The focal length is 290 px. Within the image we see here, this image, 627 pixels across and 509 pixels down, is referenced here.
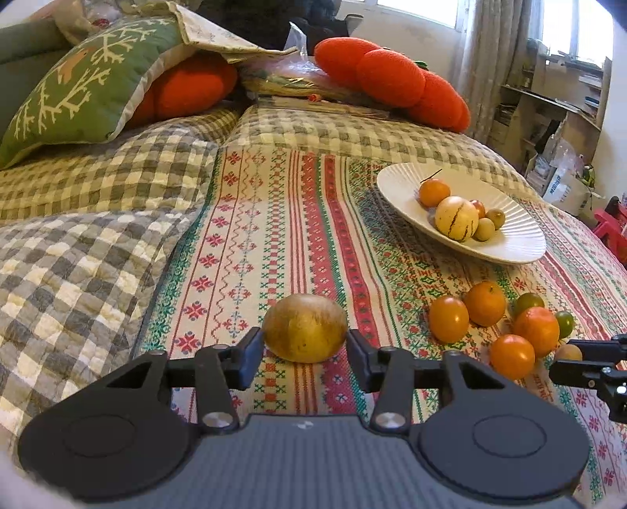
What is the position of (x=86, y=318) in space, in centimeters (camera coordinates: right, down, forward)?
(-13.5, 3.1, 14.3)

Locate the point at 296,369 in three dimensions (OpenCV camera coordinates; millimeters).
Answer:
(-5, 64, 177)

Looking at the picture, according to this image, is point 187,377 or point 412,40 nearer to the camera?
point 187,377

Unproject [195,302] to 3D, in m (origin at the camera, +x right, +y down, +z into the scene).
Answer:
(-0.083, 0.026, 0.211)

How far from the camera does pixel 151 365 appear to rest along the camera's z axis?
3.26 inches

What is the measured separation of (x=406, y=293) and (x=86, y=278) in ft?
0.799

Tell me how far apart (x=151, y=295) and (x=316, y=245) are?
0.154m

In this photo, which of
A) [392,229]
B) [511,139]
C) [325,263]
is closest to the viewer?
[325,263]

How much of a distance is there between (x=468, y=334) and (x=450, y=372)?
0.153m

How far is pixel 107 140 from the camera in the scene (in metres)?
0.266

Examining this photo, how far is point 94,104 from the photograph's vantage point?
0.811ft

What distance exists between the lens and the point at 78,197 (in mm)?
257

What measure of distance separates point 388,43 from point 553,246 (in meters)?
2.127

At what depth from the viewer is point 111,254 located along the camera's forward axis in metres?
0.180

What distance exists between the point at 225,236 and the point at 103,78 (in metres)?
0.280

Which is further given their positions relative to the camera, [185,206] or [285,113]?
[285,113]

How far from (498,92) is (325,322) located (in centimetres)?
263.0

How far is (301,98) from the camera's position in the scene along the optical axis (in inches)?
21.21

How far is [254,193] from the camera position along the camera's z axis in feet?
1.135

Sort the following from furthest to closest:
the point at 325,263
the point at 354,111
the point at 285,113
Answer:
the point at 354,111, the point at 285,113, the point at 325,263

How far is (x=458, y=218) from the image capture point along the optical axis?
0.269 m

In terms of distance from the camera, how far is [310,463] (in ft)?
0.156

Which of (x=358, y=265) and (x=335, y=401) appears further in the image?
(x=358, y=265)
